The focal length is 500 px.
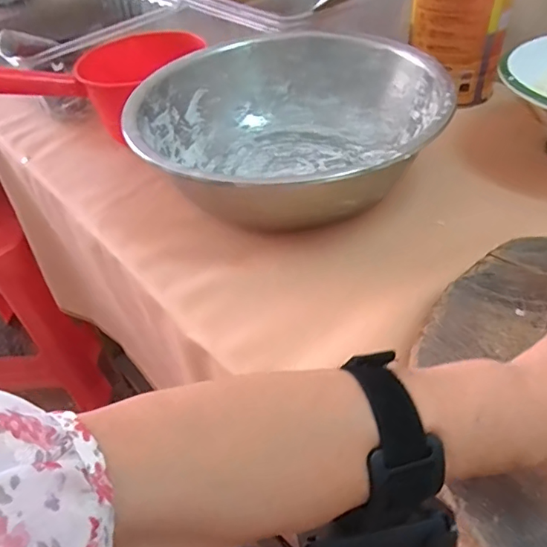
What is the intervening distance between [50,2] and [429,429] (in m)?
1.06

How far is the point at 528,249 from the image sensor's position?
1.365 ft

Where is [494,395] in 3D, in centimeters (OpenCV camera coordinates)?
(10.1, 5.6, 22.8)

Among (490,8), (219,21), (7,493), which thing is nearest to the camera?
(7,493)

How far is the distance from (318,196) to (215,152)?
256mm

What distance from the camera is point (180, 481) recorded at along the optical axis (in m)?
0.18

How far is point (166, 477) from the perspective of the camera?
6.90 inches

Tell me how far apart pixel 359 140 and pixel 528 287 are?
330 mm

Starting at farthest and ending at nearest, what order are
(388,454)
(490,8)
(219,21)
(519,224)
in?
1. (219,21)
2. (490,8)
3. (519,224)
4. (388,454)

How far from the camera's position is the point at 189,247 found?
535 mm

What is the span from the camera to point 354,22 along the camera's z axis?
0.75 m

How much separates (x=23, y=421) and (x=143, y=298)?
0.35 m

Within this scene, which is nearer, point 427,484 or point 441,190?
point 427,484

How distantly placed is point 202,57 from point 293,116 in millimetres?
142

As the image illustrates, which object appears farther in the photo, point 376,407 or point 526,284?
point 526,284

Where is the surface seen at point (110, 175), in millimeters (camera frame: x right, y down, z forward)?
(-209, -126, 636)

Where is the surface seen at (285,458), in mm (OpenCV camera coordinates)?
(4, 71, 190)

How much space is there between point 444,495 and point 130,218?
1.431 ft

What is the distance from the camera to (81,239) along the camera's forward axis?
60.6 cm

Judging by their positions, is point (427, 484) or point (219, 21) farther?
point (219, 21)

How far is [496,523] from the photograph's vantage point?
270mm

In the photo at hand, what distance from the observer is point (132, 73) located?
28.73 inches

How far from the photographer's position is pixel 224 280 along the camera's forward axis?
488 millimetres
